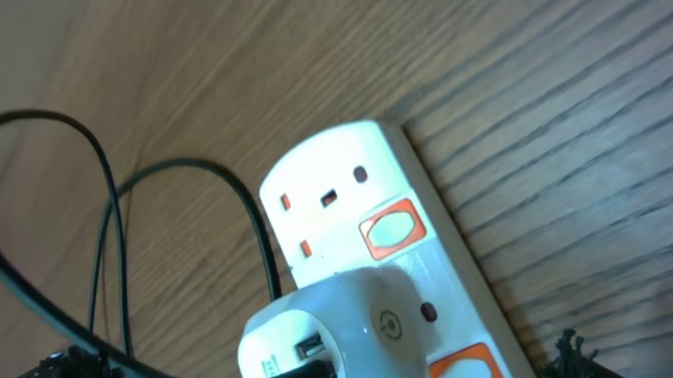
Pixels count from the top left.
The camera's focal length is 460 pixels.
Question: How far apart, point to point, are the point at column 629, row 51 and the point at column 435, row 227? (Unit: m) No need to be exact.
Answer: Roughly 0.08 m

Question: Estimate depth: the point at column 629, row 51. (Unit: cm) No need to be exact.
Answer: Roughly 14 cm

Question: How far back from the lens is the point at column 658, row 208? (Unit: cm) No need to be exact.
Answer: Roughly 13 cm

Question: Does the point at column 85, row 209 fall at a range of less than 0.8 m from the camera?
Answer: Yes

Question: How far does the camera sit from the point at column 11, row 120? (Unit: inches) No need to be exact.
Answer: Roughly 18 in

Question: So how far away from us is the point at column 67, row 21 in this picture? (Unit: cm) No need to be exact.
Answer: Roughly 40 cm

